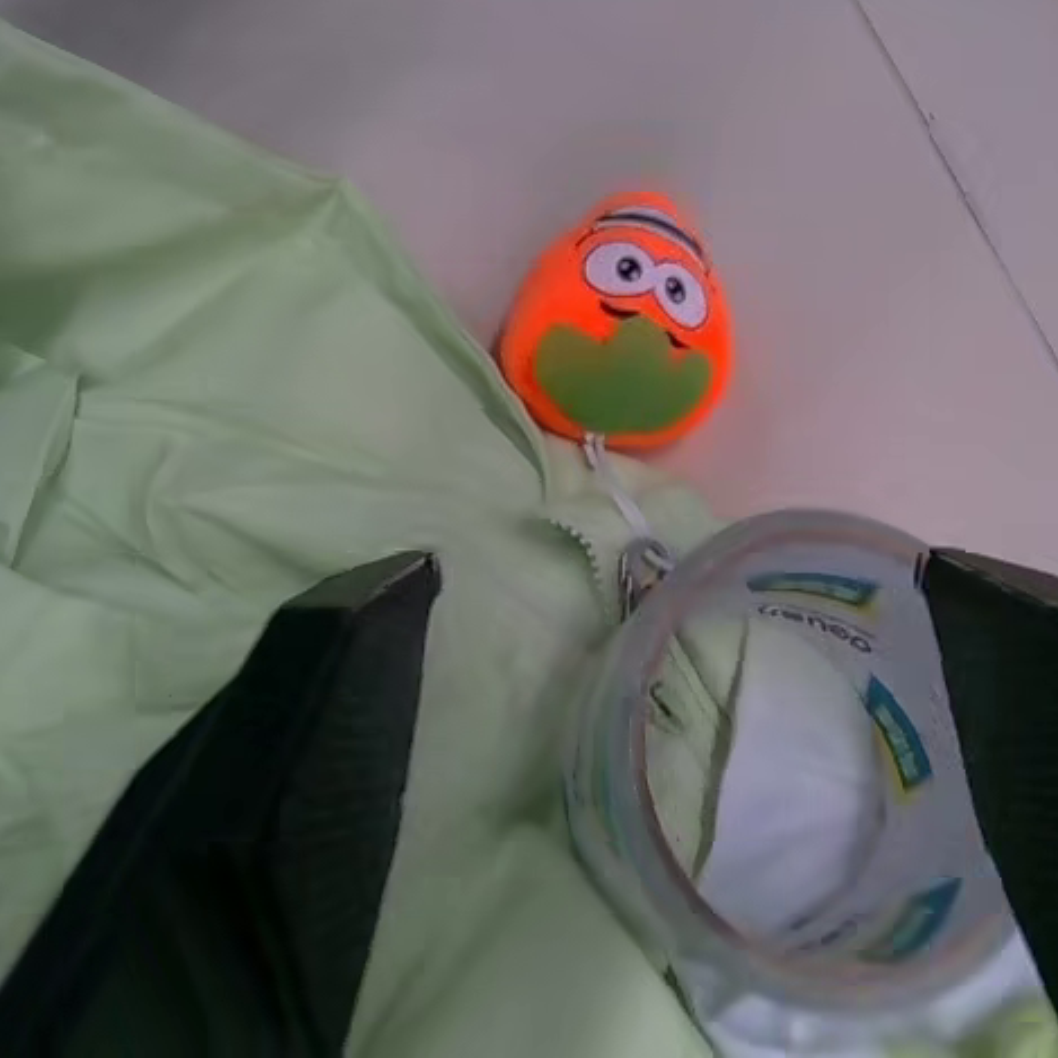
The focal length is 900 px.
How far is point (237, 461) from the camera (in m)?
0.235
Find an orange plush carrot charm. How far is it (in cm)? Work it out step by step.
Pixel: (619, 325)
Endpoints: (552, 246), (693, 422)
Apparent span = √((693 - 552)² + (422 - 246)²) = 226 px
True span ≈ 6.6 cm
Distance from the camera = focal length · true span / apparent span = 900 · 6.6 / 226 = 26.3 cm
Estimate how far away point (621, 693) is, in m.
0.166
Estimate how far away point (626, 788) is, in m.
0.161
